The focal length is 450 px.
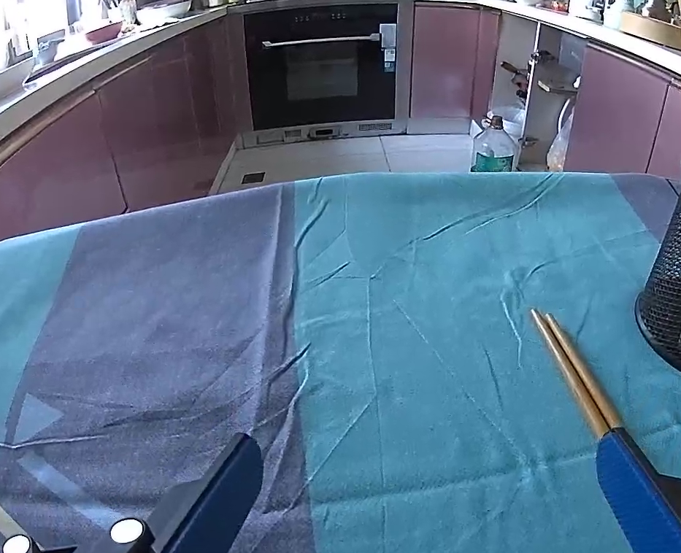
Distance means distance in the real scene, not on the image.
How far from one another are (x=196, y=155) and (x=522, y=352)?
1.59 meters

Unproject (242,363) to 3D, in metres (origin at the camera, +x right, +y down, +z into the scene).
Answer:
(-0.051, 0.043, 0.225)

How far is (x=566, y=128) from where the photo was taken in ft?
4.76

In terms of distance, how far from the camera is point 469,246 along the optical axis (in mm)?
289

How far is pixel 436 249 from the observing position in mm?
287

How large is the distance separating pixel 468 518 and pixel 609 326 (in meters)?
0.15

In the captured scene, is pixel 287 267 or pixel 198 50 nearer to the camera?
pixel 287 267

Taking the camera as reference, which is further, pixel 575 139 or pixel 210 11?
pixel 210 11

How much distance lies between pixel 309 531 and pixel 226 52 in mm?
2271

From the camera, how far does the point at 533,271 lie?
0.876 feet

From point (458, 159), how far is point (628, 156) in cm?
113.0

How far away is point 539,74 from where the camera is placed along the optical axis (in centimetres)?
146.7

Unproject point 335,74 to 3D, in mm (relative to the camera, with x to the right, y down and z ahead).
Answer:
(-62, -1020, 2120)

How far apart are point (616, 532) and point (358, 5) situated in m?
2.26

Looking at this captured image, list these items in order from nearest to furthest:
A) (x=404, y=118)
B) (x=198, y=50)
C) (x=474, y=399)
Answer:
(x=474, y=399)
(x=198, y=50)
(x=404, y=118)

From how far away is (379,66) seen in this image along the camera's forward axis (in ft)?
6.89

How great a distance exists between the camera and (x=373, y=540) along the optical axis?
149 millimetres

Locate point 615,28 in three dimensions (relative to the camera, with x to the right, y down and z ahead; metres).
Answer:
(0.775, -0.783, 1.019)

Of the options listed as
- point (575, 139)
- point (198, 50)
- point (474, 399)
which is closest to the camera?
point (474, 399)

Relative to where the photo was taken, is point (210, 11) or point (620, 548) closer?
point (620, 548)

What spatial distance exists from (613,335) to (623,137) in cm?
103.9

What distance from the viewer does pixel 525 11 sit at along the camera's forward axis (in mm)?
1385

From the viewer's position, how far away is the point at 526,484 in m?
0.16
